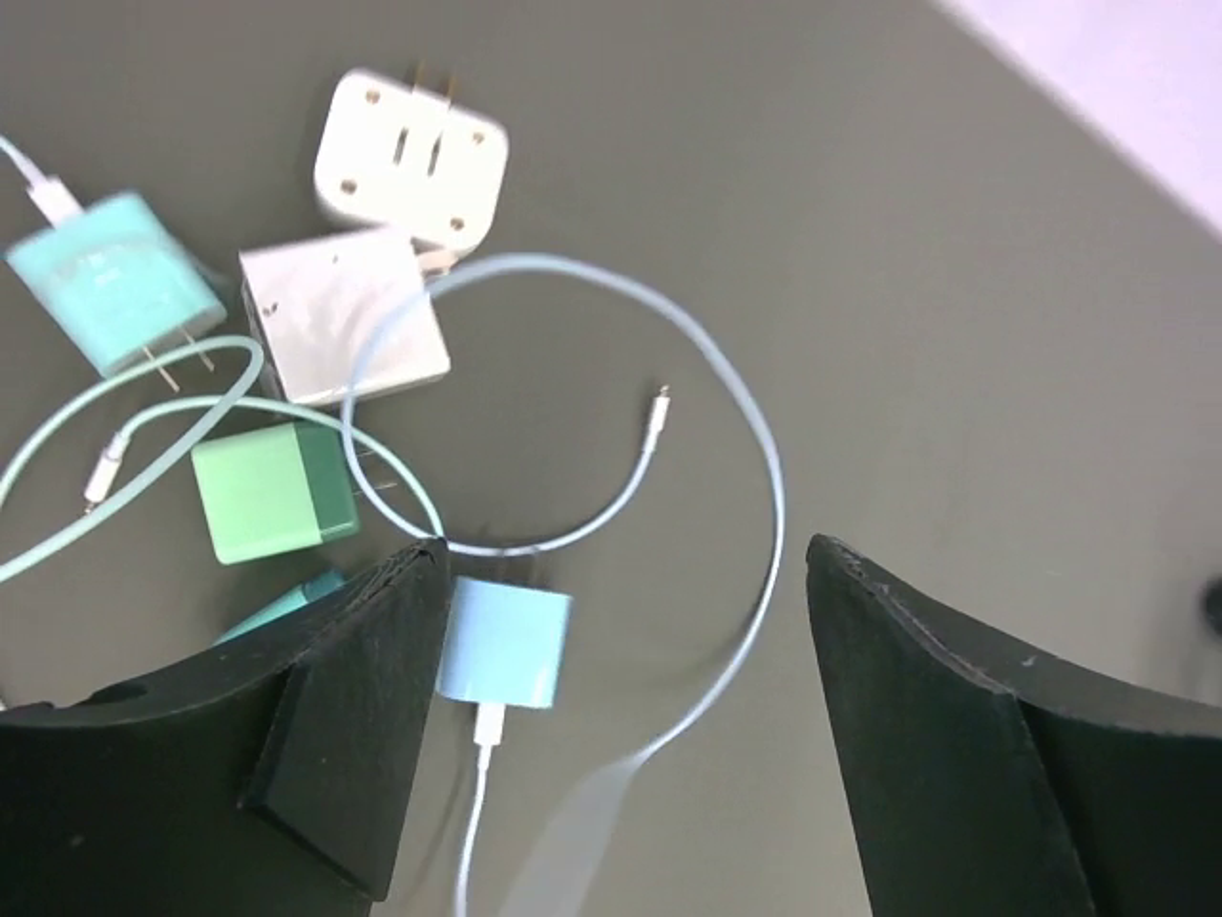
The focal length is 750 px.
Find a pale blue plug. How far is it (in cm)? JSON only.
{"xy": [503, 650], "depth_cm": 26.8}
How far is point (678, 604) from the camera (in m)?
0.32
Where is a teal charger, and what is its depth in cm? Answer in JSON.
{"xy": [107, 272], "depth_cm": 22.7}
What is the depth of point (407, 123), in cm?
27.5
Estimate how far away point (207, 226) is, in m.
0.26
